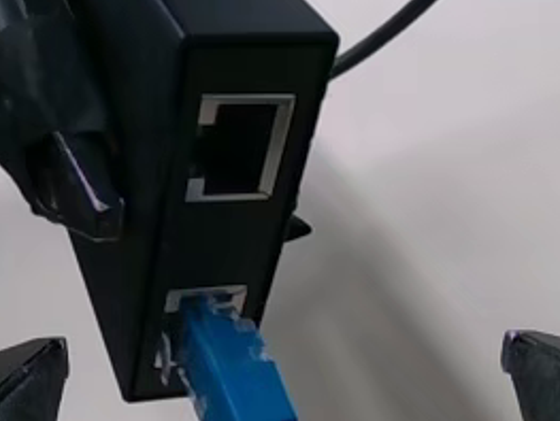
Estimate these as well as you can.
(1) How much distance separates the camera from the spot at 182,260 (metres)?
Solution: 0.114m
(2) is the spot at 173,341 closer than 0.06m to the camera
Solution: no
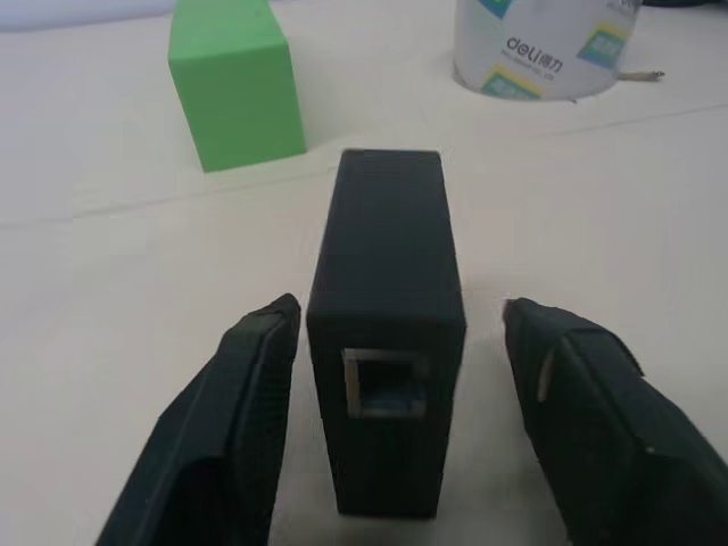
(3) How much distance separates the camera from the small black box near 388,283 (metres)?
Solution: 0.072m
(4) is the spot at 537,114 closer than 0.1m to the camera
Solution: no
